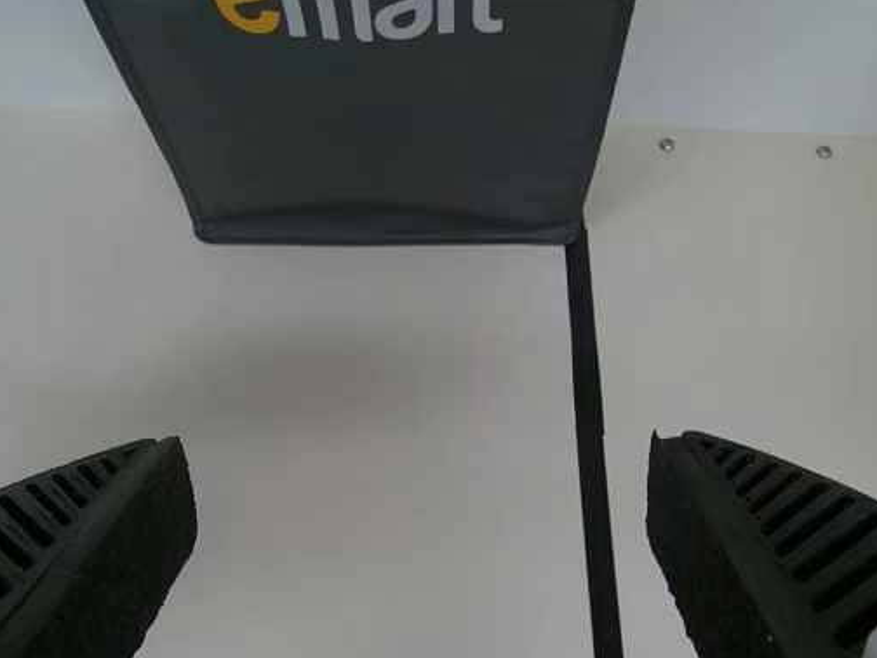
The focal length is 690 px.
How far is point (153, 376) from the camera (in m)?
0.475
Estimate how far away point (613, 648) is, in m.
0.414
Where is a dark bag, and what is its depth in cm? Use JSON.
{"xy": [357, 119], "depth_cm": 41.6}
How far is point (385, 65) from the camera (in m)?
0.380
